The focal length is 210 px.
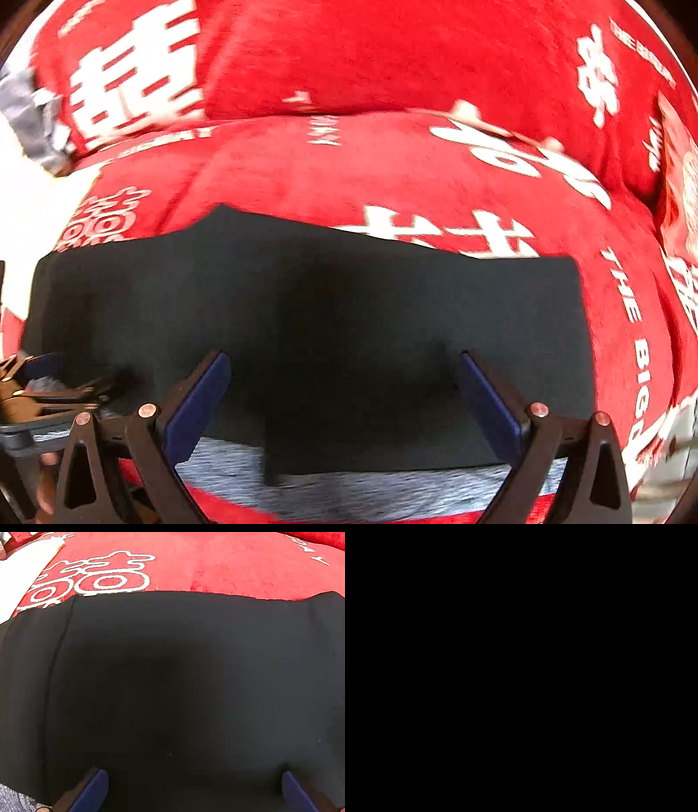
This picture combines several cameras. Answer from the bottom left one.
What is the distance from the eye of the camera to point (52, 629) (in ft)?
0.436

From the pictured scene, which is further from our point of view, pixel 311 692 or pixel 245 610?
pixel 245 610

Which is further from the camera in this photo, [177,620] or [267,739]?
[177,620]

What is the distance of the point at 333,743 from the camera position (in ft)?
0.319

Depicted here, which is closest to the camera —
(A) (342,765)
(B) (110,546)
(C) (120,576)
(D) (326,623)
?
(A) (342,765)

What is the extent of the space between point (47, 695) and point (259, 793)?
13.9 cm

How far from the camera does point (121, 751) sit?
4.03 inches

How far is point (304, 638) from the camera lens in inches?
4.99

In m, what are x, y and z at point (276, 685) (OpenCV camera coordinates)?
(0.063, 0.006, 0.115)

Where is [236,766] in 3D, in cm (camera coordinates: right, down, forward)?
(3.3, 4.9, 9.7)

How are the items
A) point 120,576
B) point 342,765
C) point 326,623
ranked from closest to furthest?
point 342,765, point 326,623, point 120,576

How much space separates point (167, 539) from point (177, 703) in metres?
0.273

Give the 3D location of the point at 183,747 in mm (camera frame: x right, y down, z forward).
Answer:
(5, 39, 102)

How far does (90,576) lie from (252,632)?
18.5cm

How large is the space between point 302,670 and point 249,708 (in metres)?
0.048

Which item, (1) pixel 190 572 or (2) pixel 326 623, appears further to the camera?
(1) pixel 190 572

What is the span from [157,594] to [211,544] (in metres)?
0.214

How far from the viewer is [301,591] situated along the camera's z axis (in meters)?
0.185

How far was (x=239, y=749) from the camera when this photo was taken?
10.0cm

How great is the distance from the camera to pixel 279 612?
0.137 m

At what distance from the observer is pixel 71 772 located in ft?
0.323

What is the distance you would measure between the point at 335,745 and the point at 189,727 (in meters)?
0.096

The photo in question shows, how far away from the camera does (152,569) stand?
0.737ft
